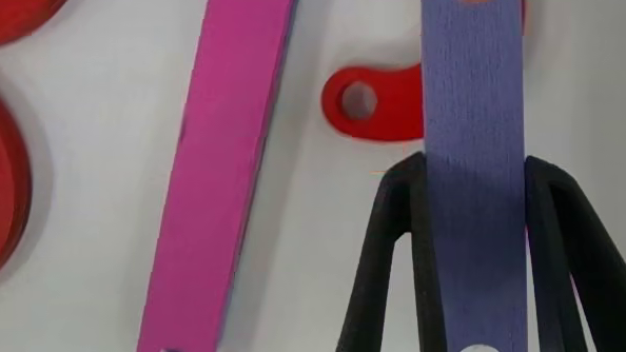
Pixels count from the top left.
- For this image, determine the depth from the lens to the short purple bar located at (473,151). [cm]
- Depth: 12.4 cm.
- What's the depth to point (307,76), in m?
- Around 0.180 m.
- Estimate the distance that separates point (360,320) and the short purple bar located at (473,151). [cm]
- I'd say 4.7 cm.
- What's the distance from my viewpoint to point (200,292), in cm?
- I'd estimate 17.8 cm.
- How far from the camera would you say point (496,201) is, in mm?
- That's 124 mm.
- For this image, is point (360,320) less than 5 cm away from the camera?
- Nope
